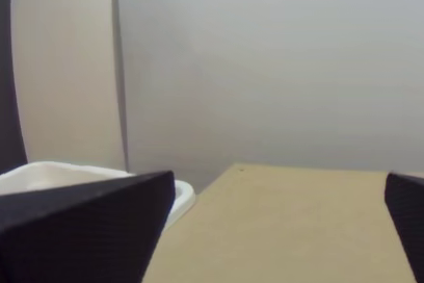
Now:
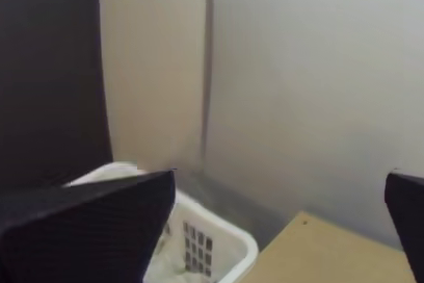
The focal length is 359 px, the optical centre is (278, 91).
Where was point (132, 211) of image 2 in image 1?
on the gripper
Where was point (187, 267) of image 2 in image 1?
hidden
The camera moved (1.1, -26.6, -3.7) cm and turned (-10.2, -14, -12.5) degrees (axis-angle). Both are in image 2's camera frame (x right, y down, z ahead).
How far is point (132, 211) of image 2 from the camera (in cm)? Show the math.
In image 1: it moves with the camera, so can't triangulate
Depth by eye ≈ 8.0 cm
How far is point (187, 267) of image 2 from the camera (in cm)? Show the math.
In image 1: hidden, so can't triangulate
Depth by eye ≈ 65.5 cm
